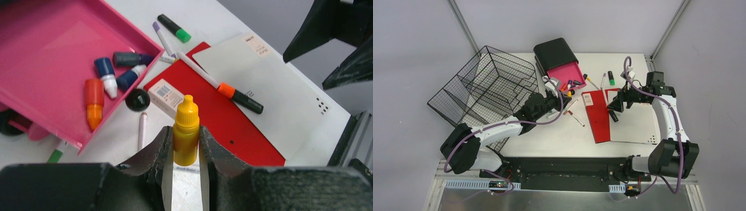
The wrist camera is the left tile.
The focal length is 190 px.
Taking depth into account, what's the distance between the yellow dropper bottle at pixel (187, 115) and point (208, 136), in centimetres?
2.0cm
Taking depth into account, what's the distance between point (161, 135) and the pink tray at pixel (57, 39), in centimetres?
21.1cm
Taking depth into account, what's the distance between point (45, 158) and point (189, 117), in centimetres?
26.9cm
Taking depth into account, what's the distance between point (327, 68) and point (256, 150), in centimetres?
40.8cm
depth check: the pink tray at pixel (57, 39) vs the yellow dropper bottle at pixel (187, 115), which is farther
the pink tray
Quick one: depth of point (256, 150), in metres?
0.364m
